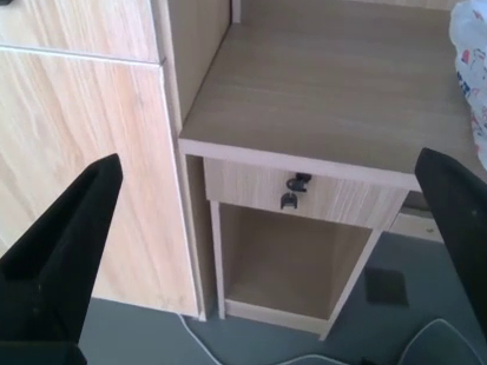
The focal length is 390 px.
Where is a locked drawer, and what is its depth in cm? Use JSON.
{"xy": [353, 203], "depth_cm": 56.3}
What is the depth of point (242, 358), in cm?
100.0
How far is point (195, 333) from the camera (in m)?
1.037
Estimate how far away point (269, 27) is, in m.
0.704
